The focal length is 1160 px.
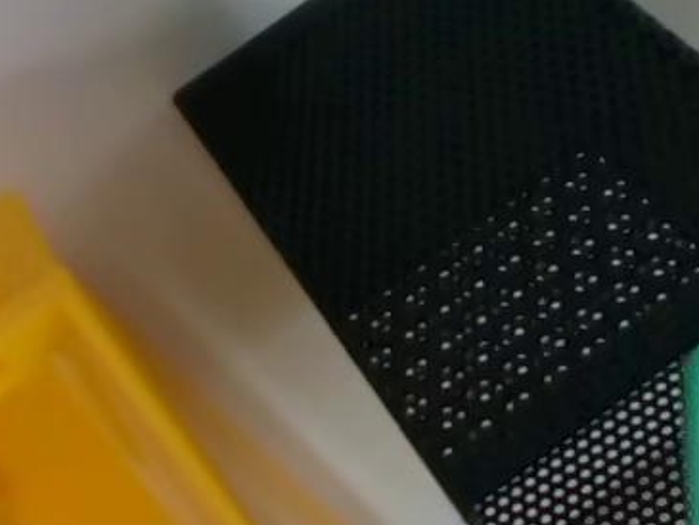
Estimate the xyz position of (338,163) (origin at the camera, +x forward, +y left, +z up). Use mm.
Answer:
(195, 2, 16)

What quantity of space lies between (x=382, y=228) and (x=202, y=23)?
6.0 cm

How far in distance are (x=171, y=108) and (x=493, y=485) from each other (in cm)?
10.9

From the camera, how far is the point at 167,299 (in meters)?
0.252

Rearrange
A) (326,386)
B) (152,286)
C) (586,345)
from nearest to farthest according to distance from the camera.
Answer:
(586,345)
(152,286)
(326,386)

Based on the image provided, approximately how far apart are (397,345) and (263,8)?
8.2cm

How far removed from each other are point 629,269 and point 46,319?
0.259 feet

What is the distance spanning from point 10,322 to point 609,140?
89mm

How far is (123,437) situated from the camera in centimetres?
16.1

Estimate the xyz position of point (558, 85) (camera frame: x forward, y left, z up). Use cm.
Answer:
(18.4, -3.3, 2.8)

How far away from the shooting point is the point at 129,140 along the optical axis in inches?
8.85

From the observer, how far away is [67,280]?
16.2 cm

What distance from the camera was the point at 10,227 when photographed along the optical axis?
0.178 meters

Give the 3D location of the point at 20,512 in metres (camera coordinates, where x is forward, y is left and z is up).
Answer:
(0.266, 0.073, -0.056)

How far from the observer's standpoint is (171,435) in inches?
6.12

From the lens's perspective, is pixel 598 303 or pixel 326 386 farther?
pixel 326 386

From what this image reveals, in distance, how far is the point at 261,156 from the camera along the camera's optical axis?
20.4cm

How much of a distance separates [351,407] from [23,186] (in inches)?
4.43

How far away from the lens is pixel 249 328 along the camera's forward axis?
0.880 ft

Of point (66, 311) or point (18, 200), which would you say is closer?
point (66, 311)

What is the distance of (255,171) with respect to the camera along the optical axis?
0.664 feet

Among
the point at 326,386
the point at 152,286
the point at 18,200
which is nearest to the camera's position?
the point at 18,200

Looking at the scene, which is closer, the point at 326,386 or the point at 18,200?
the point at 18,200
